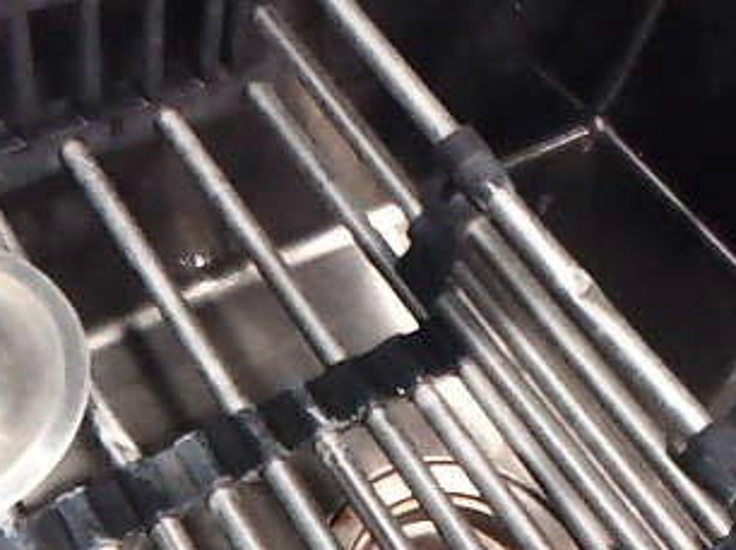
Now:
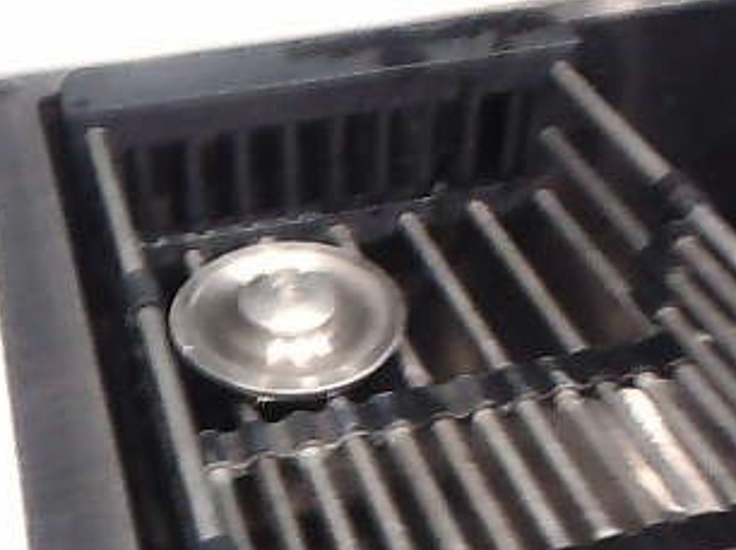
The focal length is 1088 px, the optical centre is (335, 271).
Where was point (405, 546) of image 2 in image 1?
out of view
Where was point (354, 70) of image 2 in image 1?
out of view
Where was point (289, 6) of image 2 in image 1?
out of view
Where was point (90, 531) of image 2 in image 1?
out of view
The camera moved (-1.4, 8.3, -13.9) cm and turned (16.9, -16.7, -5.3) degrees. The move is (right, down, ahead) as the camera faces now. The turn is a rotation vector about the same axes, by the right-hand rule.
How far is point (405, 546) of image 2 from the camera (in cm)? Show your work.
In image 1: out of view, so can't triangulate
Depth ≈ 33.4 cm
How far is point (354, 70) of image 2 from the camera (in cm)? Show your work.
In image 1: out of view, so can't triangulate
Depth ≈ 42.6 cm
